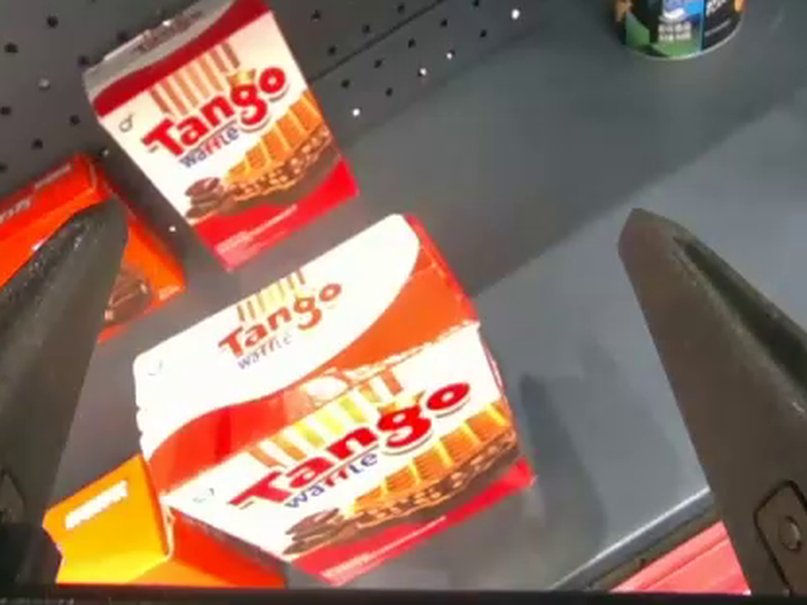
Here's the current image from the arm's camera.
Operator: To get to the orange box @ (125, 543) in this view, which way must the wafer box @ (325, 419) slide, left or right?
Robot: left
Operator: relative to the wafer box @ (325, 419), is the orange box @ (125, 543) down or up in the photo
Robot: down
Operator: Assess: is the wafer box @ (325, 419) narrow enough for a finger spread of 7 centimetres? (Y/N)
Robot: N
